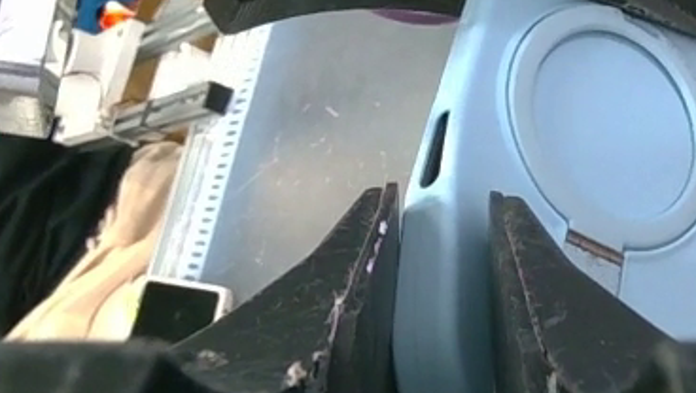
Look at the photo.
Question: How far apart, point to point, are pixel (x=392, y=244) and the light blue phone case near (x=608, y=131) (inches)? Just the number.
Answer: 3

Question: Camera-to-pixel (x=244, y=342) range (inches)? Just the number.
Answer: 3

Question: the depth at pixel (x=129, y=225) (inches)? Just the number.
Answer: 43

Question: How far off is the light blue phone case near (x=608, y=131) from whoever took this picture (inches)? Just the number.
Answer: 7

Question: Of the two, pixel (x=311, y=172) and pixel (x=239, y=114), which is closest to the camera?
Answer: pixel (x=311, y=172)

